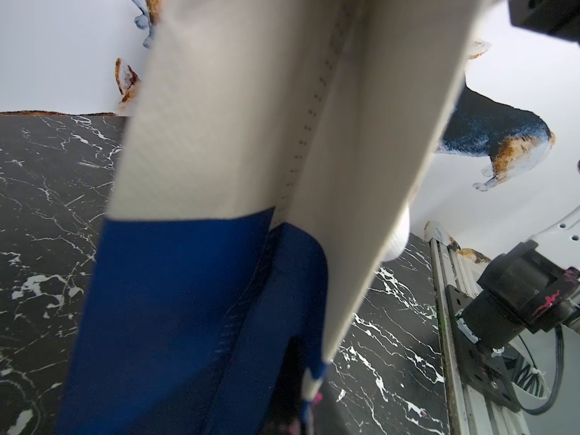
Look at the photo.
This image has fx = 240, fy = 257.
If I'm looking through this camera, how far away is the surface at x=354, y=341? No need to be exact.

Its depth is about 29 centimetres.

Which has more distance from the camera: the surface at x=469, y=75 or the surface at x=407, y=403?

It's the surface at x=469, y=75.

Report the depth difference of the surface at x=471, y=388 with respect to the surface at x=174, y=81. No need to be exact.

The surface at x=471, y=388 is 25 centimetres farther back.

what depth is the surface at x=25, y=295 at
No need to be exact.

The surface at x=25, y=295 sits about 21 centimetres away.

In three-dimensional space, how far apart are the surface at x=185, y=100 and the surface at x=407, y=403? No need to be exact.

Just about 32 centimetres.

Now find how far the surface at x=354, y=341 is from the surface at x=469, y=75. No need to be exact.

~57 centimetres

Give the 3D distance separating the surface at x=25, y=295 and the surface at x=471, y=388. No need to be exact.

47 centimetres or so.

